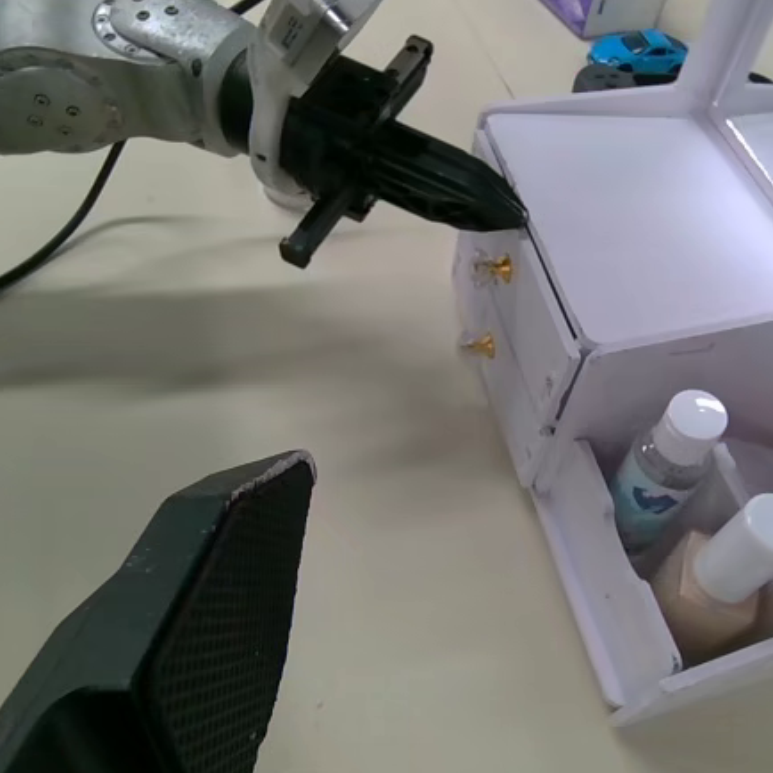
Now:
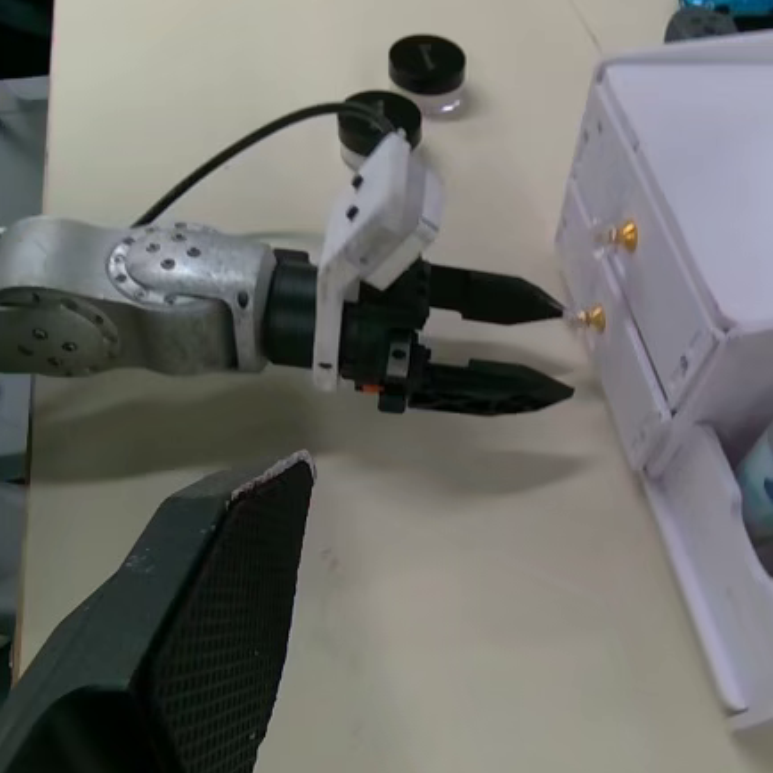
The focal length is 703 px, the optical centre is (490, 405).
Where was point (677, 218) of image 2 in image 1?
[547, 251]
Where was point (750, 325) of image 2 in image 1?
[610, 345]
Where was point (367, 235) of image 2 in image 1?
moved
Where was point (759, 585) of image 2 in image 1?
[632, 587]
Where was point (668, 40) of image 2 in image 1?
[560, 92]
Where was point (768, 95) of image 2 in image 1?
[633, 143]
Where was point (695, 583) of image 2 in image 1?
[579, 589]
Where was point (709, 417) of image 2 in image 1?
[585, 433]
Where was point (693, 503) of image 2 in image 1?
[573, 513]
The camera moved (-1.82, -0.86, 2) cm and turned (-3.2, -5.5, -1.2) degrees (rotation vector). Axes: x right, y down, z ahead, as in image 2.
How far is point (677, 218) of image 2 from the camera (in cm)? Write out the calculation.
Same point in image 1: (547, 251)
Lens distortion: small
Without the rotation = (547, 251) rotated by (3.2, 5.5, 1.2) degrees = (621, 209)
Parallax in x = 621 − 677 = -56 px
Pixels from centre = 621 − 490 = 131 px
Depth = (focal length × move right − pixels from centre × move ahead) / parallax = (703 × (-1.82) − 131 × 2) / (-56) = (-1279.46 − 262) / (-56) = -1541.46 / (-56) = 27.5 cm
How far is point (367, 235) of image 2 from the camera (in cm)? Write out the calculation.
Same point in image 1: it moved, so can't triangulate
Estimated depth ≈ 25.5 cm
